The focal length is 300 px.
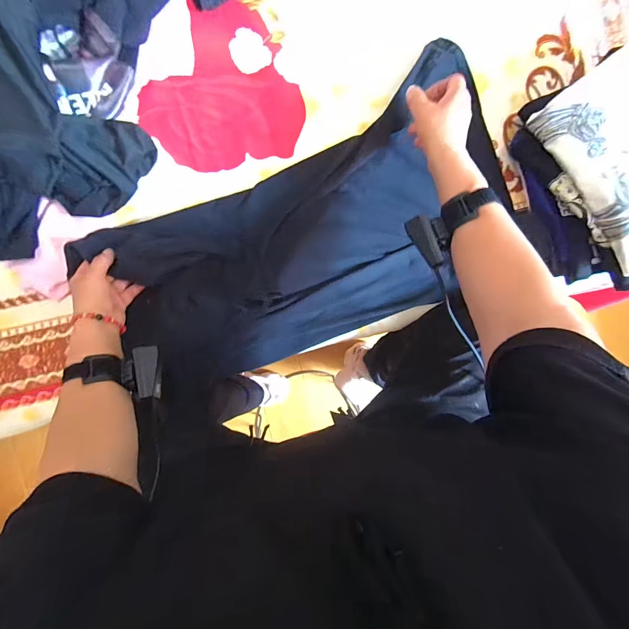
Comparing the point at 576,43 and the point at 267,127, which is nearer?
the point at 267,127

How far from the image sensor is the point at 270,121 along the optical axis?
1.590 ft

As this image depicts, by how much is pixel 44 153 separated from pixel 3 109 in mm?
54

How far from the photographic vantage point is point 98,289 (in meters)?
0.417

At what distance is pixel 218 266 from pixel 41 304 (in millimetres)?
275

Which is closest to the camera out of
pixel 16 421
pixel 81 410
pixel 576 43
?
pixel 81 410

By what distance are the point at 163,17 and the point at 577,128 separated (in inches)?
24.62

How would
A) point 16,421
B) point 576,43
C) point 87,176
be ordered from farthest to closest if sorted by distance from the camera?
point 576,43 → point 16,421 → point 87,176

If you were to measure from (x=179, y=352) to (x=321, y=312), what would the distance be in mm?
244

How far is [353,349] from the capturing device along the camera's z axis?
95.5 centimetres

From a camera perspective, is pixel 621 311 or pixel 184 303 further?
pixel 621 311

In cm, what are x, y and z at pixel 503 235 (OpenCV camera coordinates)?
(19.0, -7.9, 30.2)

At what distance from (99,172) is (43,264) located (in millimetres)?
167

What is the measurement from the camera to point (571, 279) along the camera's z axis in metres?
0.502

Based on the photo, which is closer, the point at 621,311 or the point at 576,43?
the point at 576,43

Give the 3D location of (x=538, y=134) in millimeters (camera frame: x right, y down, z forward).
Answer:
(332, -267, 445)

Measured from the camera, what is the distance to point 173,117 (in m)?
0.475

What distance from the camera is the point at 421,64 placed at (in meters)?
0.474

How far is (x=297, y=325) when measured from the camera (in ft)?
1.683

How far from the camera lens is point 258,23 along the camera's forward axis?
0.473 meters

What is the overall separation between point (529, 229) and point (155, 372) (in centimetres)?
66.4

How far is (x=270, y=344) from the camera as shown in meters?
0.515

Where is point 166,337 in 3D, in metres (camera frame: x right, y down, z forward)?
(-0.242, 0.037, 0.491)
